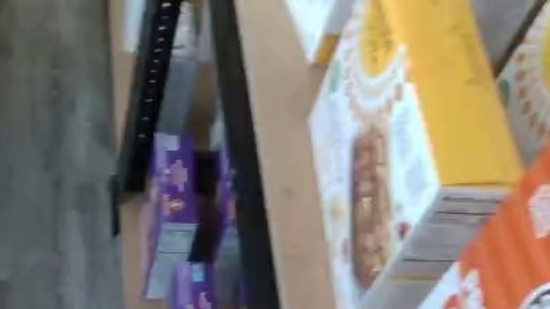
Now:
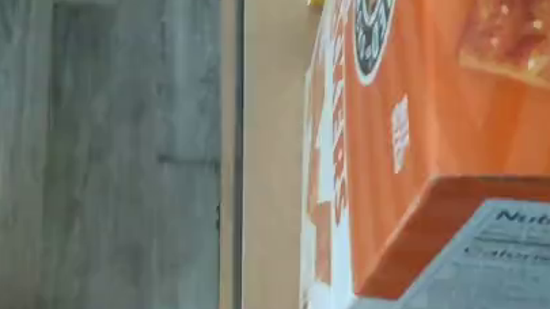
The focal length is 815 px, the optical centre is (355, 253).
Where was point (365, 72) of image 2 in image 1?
out of view
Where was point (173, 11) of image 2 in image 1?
[69, 284]
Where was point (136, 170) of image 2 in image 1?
out of view
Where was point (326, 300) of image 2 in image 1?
out of view
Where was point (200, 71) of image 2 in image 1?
out of view
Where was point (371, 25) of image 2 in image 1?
out of view
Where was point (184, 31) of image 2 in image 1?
[80, 303]
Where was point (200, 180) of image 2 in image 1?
out of view
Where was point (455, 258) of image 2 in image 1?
out of view
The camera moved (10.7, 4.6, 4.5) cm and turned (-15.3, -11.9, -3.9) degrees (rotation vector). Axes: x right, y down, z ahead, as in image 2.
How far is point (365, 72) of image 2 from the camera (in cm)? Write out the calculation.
In image 1: out of view, so can't triangulate
Depth ≈ 19.7 cm
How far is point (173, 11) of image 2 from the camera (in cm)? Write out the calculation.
In image 1: (69, 284)
Lens distortion: small
Without the rotation = (69, 284) rotated by (15.3, 11.9, 3.9) degrees = (250, 53)
Disparity in x = 250 - 173 = 77 px
Pixels from centre = 250 - 355 = -105 px
Depth = (focal length · move right - pixels from centre · move ahead) / disparity = (815 · 10.7 - (-105) · 4.5) / 77 = (8720.5 - (-472.5)) / 77 = 9193 / 77 = 119.4 cm
